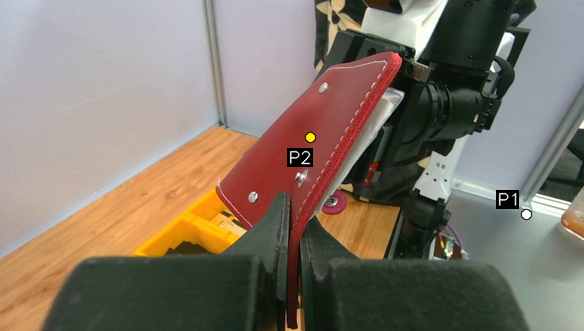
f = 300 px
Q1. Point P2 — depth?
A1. Looks like 14.2 cm.

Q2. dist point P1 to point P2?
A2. My estimate is 87.4 cm.

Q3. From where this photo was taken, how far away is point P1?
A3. It's 76.9 cm away.

